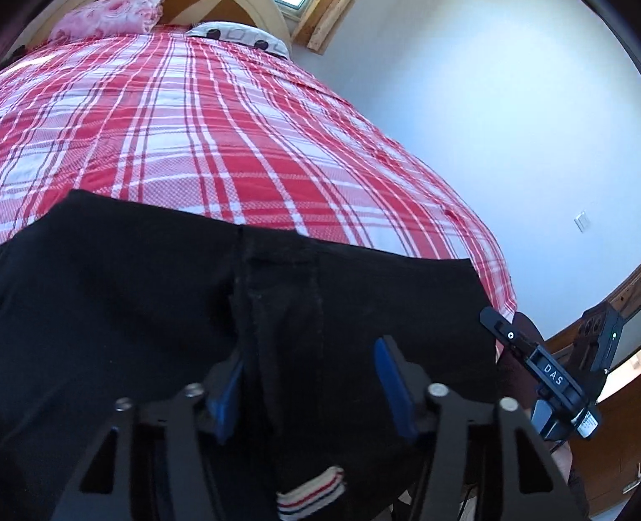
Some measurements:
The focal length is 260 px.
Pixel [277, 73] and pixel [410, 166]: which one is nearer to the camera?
Pixel [410, 166]
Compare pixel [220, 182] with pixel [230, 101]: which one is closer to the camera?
Pixel [220, 182]
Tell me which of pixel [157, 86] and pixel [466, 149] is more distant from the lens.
Pixel [466, 149]
